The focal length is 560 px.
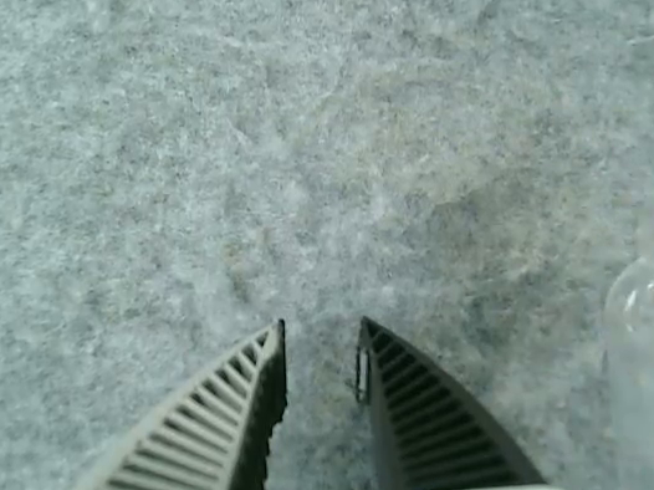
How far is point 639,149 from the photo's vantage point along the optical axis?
173 mm

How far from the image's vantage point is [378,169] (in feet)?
0.560

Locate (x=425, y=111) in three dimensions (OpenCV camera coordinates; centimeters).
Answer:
(3.1, -4.2, 17.8)

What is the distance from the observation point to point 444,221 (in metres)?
0.165

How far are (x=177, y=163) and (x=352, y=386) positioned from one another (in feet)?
0.277

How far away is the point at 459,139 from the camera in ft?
0.571

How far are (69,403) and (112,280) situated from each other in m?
0.034

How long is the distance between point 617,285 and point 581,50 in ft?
0.265

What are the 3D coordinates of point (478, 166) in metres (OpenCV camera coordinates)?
(0.046, -0.024, 0.171)

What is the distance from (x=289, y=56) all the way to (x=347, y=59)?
1.9cm

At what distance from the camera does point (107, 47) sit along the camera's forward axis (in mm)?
188

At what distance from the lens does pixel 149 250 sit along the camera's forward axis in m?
0.163

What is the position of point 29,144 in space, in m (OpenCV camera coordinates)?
(-0.090, -0.030, 0.176)

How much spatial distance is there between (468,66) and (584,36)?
0.138ft

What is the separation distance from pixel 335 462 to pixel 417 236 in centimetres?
6.7

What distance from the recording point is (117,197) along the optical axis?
0.555ft

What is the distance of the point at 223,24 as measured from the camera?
19.0cm

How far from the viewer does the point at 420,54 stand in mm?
185
